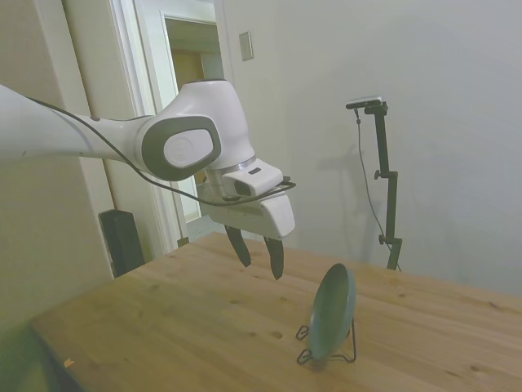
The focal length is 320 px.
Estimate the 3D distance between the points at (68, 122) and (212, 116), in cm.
20.3
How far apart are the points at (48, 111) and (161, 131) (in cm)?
15.6
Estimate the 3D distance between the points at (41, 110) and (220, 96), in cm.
23.2
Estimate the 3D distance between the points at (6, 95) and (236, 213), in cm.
34.2
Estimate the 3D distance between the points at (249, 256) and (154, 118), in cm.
32.6
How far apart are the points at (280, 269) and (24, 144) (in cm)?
41.4
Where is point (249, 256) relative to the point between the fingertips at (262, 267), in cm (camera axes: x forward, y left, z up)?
3.1, 2.4, 1.4
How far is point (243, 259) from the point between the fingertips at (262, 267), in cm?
4.3
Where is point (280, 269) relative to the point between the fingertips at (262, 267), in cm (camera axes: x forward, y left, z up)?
-3.7, -3.2, 0.4
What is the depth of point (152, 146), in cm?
41.8
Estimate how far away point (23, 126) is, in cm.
36.4
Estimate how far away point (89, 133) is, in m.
0.473
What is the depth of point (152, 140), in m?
0.417
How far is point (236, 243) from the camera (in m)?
0.614
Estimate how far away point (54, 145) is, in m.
0.439
